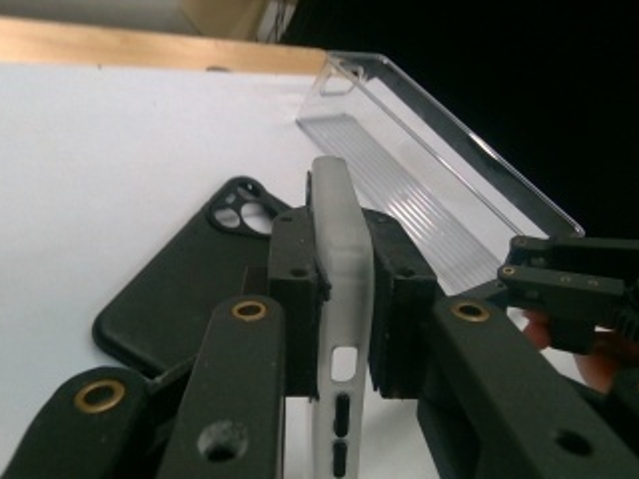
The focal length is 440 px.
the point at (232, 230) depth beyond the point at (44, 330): 3.2 in
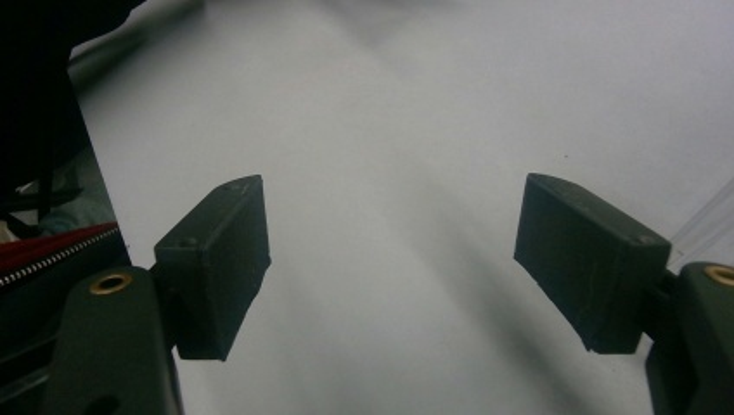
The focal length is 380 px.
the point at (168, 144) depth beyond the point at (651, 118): 3.6 in
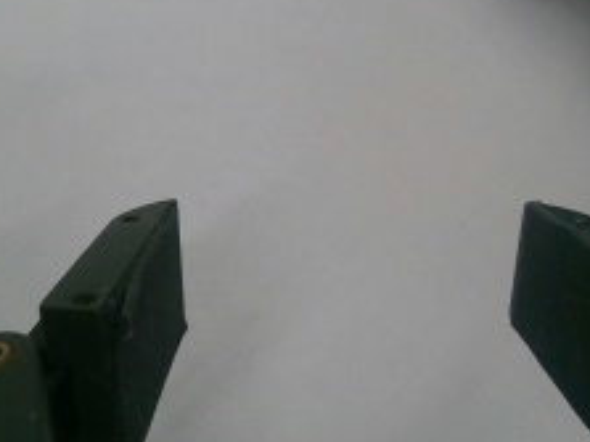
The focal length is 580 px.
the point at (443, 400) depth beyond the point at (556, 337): 3.2 in
